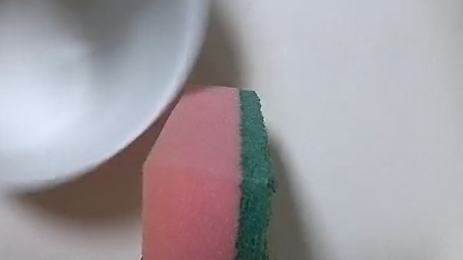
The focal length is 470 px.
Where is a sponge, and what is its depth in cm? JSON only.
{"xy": [207, 170], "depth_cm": 10.2}
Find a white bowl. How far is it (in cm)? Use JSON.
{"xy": [19, 43], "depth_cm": 22.8}
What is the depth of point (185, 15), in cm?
19.5
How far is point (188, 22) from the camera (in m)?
0.193
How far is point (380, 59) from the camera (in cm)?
28.2
